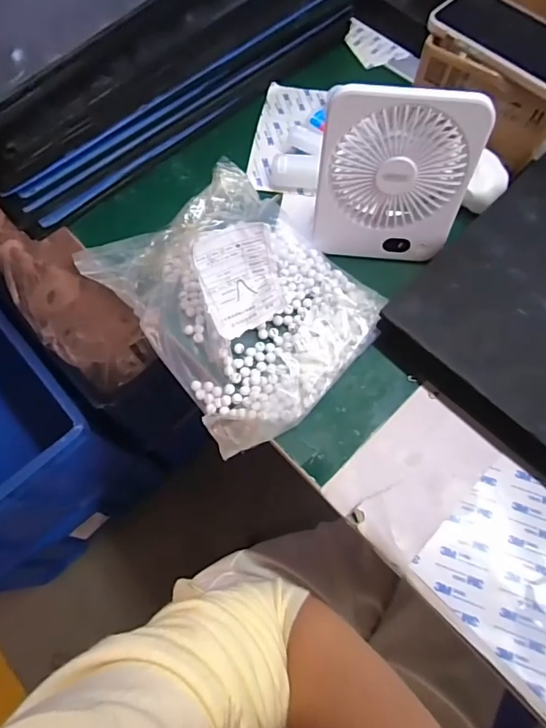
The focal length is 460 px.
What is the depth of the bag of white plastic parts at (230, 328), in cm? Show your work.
Edge pixels: (137, 235), (289, 430)
Actual span ≈ 22.7 cm
Span in pixels = √((289 - 137)² + (430 - 235)²) = 247 px
Distance = focal length × actual span / span in pixels = 460 × 22.7 / 247 = 42.3 cm
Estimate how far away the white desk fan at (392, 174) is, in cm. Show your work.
Edge pixels: (322, 140), (488, 139)
Actual span ≈ 14.9 cm
Span in pixels = √((488 - 322)² + (140 - 139)²) = 166 px
Distance = focal length × actual span / span in pixels = 460 × 14.9 / 166 = 41.3 cm
